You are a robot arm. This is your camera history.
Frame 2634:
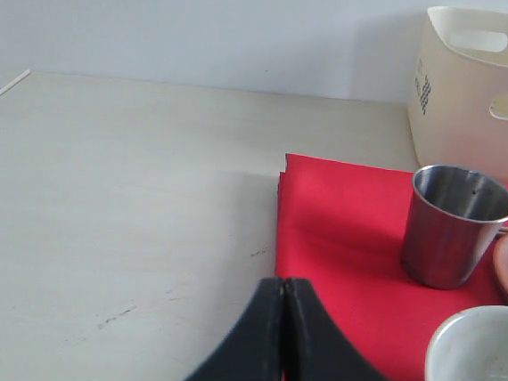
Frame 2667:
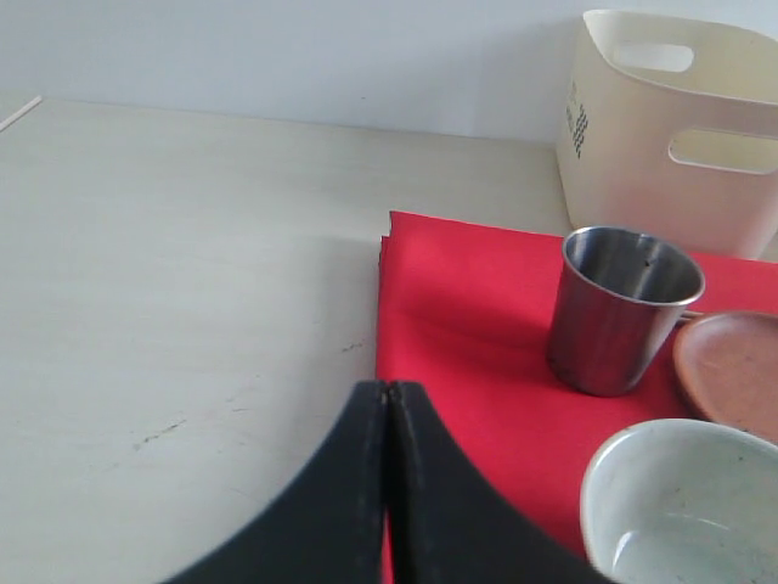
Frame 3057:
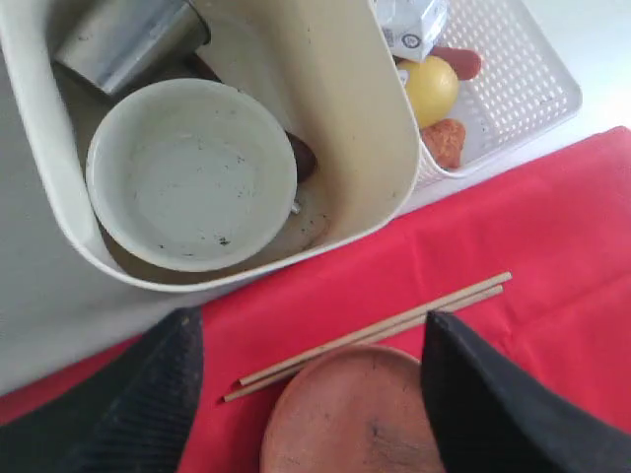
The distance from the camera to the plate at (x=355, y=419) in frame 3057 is 0.35 meters.
